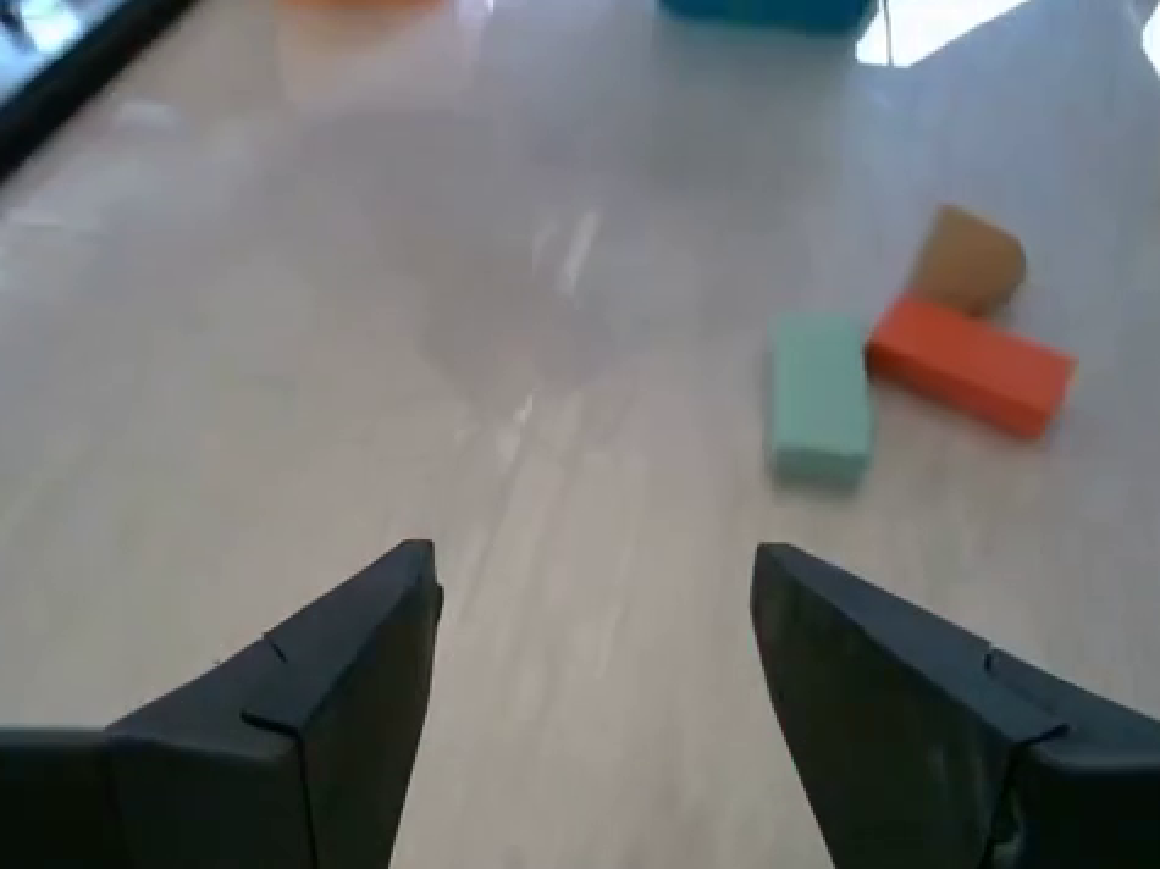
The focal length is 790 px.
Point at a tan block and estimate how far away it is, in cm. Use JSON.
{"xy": [968, 277], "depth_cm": 27.5}
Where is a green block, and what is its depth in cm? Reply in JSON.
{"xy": [821, 411], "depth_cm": 25.3}
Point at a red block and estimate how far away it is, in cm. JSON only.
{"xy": [968, 364], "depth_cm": 26.0}
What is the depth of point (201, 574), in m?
0.252
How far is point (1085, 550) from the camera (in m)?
0.235
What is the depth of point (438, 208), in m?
0.351
